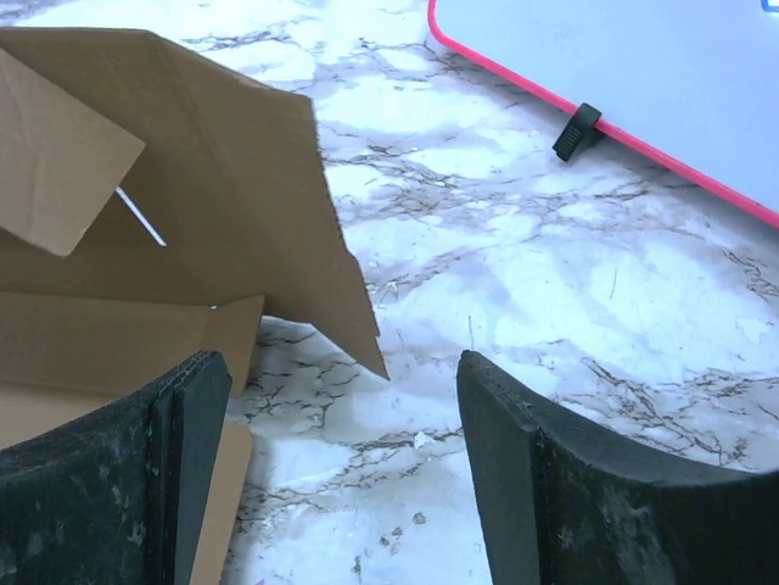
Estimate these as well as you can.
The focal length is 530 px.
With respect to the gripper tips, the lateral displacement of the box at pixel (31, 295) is 21 cm to the left.
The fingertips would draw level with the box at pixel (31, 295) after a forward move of 14 cm.
